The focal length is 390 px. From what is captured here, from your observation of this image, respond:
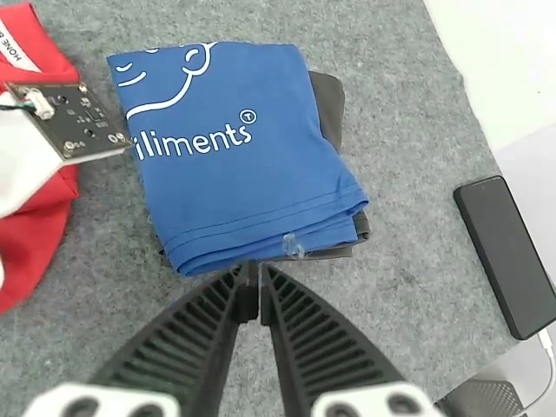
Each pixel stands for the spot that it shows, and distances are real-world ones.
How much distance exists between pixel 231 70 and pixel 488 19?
0.35m

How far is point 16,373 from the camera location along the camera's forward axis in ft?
0.72

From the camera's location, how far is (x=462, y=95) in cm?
47.8

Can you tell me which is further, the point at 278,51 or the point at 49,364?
the point at 278,51

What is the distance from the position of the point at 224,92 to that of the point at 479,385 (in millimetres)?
815

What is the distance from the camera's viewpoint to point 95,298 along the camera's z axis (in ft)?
0.81

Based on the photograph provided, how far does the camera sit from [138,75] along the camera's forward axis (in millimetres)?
273

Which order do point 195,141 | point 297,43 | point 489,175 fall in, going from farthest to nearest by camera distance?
point 489,175 → point 297,43 → point 195,141

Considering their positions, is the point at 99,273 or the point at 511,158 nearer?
the point at 99,273

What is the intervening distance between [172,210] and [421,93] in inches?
13.03

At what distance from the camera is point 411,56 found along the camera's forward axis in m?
0.46

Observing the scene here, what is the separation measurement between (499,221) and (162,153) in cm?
35.7

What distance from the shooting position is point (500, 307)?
0.40 m

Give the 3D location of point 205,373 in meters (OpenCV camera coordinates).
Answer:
(-0.017, 0.035, 0.085)

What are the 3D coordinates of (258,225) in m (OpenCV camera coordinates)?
(-0.019, 0.011, 0.259)

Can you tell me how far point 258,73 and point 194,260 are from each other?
6.27 inches

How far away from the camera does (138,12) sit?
0.32 metres

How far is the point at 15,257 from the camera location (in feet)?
0.73

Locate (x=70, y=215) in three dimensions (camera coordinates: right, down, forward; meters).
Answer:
(-0.139, 0.004, 0.254)

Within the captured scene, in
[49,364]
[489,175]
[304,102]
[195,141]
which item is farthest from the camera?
[489,175]

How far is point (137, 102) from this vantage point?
26.5cm

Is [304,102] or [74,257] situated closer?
[74,257]

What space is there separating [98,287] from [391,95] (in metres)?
0.34
